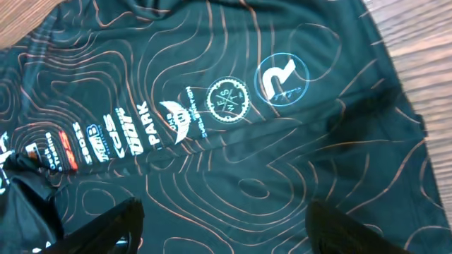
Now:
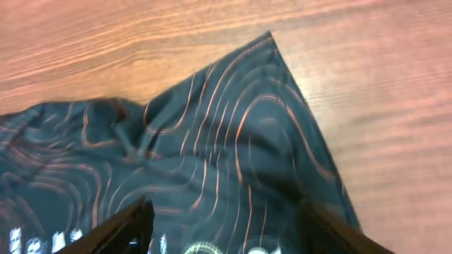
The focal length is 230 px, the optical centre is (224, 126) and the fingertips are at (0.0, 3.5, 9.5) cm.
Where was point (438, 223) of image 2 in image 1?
out of view
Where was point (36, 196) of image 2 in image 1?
[80, 91]
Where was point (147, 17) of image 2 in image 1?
out of view
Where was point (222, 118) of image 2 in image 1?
out of view
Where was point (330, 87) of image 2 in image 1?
out of view
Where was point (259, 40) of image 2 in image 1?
out of view
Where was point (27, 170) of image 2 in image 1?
[66, 73]
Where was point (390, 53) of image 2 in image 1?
out of view
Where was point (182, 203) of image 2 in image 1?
[196, 52]
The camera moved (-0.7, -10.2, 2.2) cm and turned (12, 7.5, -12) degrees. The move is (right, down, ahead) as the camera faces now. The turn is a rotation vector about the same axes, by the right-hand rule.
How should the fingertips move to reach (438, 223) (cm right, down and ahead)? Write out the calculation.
Match in image 1: out of view, so can't triangulate
Depth by eye ~ 15.8 cm
Right of the camera ~ 14.9 cm
Down from the camera ~ 6.8 cm
Offset = (right, down, depth) - fingertips = (14.9, 6.8, 15.8) - (0.0, 3.5, 9.5) = (14.9, 3.3, 6.3) cm
Between the fingers? no
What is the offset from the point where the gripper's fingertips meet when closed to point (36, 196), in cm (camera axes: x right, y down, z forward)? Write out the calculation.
Match in image 1: (80, 91)
Lens distortion: small
With the camera's turn undone = (80, 91) rotated by (-12, -7.5, 12) degrees = (45, 104)
Shift in y = 104 - 196 = -92 px
Pixels from centre = 104 - 126 = -22 px
Depth = (focal length * move down - pixels from centre * move ahead) / shift = (230 * (-10.2) - (-22) * 2.2) / (-92) = (-2346 - (-48.4)) / (-92) = -2297.6 / (-92) = 25.0 cm
Right of the camera ~ -20.7 cm
Down from the camera ~ 7.8 cm
Offset = (right, down, depth) - fingertips = (-20.7, 7.8, 25.0) - (0.0, 3.5, 9.5) = (-20.7, 4.3, 15.5) cm
Between the fingers? no
